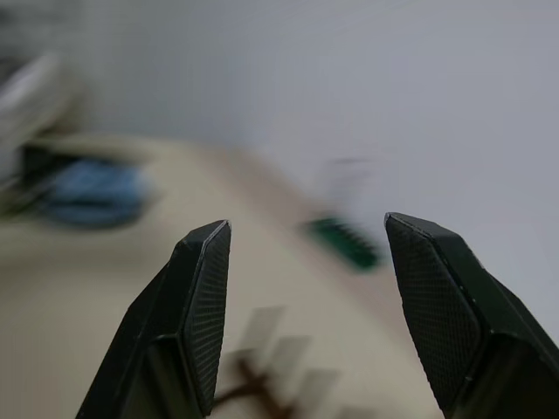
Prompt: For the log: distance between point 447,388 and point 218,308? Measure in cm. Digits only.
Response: 5.1

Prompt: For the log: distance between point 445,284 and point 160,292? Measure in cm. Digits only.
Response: 5.6

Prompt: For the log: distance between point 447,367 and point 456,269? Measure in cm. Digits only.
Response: 2.0

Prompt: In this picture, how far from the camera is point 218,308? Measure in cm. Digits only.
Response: 8.3

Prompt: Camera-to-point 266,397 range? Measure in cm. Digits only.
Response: 34.7

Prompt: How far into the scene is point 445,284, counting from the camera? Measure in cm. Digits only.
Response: 6.9

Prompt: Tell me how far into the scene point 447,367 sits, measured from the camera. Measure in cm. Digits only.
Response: 6.7

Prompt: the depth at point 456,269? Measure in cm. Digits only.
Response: 6.8

